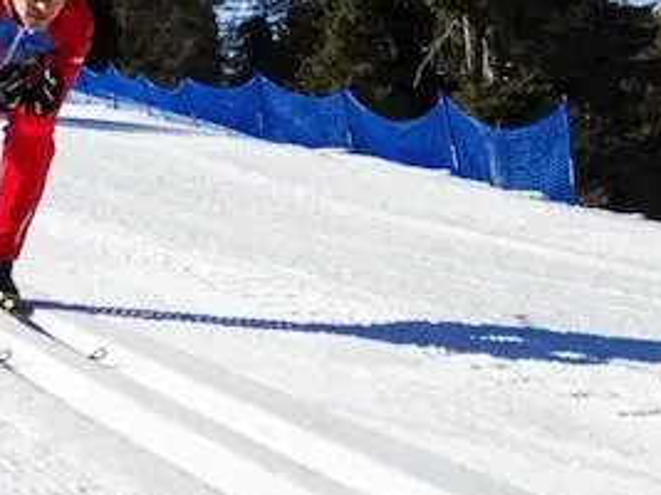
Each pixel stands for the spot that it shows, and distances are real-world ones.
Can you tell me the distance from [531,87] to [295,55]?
29028 millimetres

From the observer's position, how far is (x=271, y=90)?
2483 centimetres

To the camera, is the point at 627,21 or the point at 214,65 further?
the point at 214,65

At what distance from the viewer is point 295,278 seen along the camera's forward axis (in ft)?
21.4

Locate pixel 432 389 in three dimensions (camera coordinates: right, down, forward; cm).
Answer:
(33, 46, 412)

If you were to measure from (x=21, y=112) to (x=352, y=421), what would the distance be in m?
2.30

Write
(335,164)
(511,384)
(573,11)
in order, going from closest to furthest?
(511,384) → (335,164) → (573,11)

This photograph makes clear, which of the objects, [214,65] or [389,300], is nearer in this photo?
[389,300]

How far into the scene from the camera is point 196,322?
5.05 metres

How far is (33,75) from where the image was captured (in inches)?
201

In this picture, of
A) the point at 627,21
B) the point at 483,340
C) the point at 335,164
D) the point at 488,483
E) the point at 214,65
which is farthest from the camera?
the point at 214,65

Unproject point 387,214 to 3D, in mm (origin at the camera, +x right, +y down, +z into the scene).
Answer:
(478, -290, 10623)

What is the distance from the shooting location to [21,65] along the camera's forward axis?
16.7 feet

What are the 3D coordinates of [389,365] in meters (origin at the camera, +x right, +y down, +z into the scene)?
(0.21, 0.42, 4.46)

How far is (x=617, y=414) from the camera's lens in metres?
3.92

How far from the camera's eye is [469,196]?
12986 millimetres

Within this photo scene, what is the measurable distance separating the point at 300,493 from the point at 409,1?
43410 millimetres

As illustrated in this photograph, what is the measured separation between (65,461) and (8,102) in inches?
86.2

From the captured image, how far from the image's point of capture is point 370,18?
4455 cm

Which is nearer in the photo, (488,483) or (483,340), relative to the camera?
(488,483)

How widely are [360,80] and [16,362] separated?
132ft

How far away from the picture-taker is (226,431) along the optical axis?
347 centimetres

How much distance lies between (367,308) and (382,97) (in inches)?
1512
